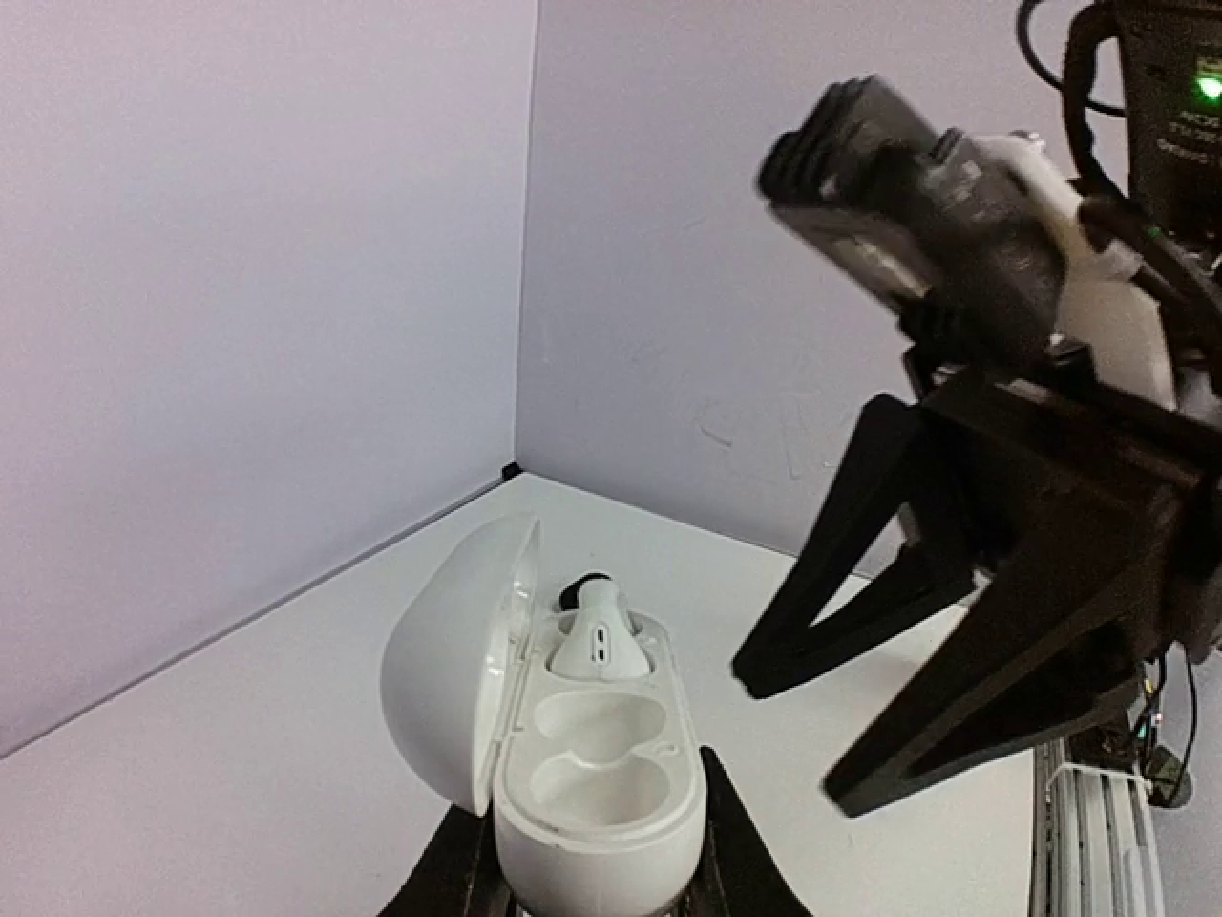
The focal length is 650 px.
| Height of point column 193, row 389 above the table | 23.1 centimeters |
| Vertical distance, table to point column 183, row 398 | 22.5 centimeters |
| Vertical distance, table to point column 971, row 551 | 30.8 centimeters |
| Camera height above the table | 38.9 centimeters |
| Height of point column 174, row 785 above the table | 0.0 centimeters |
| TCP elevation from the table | 30.6 centimeters |
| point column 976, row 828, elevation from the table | 0.0 centimeters |
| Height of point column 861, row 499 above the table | 32.6 centimeters |
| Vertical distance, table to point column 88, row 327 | 30.5 centimeters |
